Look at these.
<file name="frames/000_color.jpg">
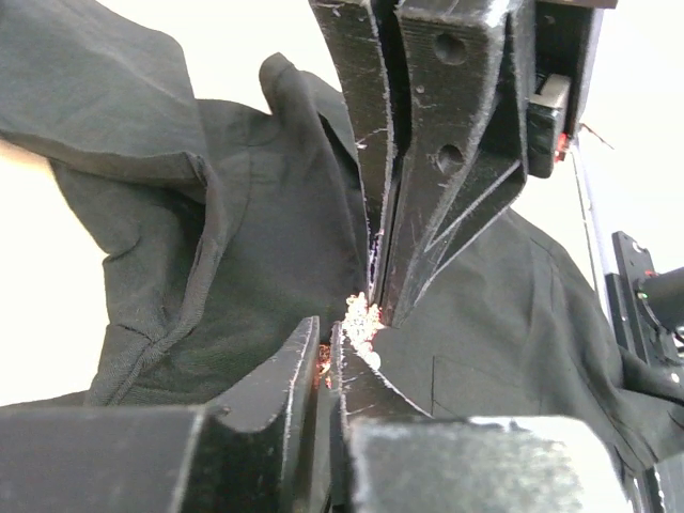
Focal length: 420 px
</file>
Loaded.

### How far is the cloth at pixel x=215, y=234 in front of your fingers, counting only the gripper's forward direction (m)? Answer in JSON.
{"answer_m": 0.084}

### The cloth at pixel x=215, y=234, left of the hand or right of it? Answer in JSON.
{"answer": "left"}

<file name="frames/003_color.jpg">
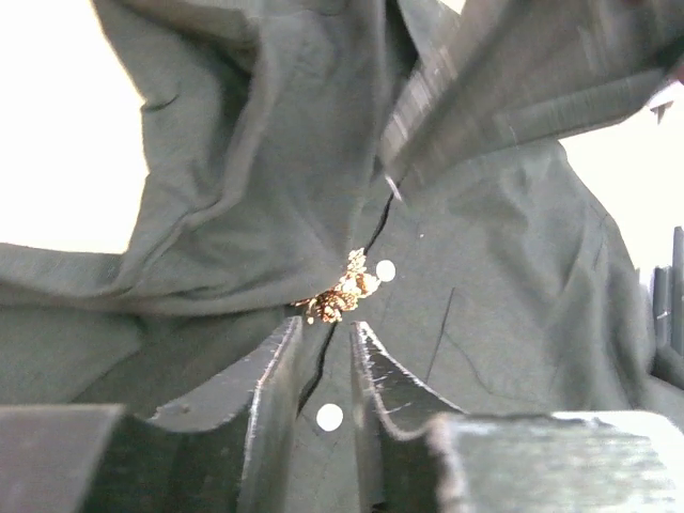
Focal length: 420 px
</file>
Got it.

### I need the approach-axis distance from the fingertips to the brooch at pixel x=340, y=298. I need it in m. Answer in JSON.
{"answer_m": 0.035}

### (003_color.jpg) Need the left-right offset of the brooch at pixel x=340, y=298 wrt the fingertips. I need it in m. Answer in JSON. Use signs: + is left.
{"left_m": -0.004}

